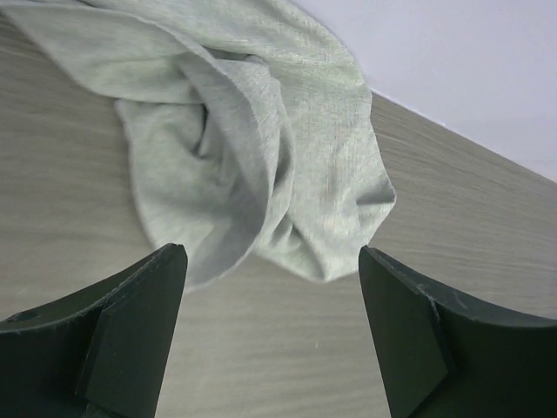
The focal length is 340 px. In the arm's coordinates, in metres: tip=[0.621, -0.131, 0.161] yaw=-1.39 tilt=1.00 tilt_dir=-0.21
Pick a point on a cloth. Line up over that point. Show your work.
Cloth: pixel (244, 104)
Spot straight below the gripper: (185, 236)
Gap right in the picture ≈ 0.016 m
Gap up in the picture ≈ 0.084 m
Picture right, in the arm's axes = (cos(yaw), sin(yaw)) = (cos(-1.39), sin(-1.39)) = (0.180, -0.984)
Picture up, in the arm's axes = (-sin(yaw), cos(yaw)) = (0.984, 0.180)
Move = gap right * picture right + gap up * picture up = 0.016 * (0.180, -0.984) + 0.084 * (0.984, 0.180) = (0.086, -0.001) m
New position = tip + move = (0.621, -0.131) + (0.086, -0.001) = (0.707, -0.132) m
Distance to move = sqrt(0.086^2 + (-0.001)^2) = 0.086 m
Lined up already (within 0.02 m)? 0.086 >= 0.02, so no
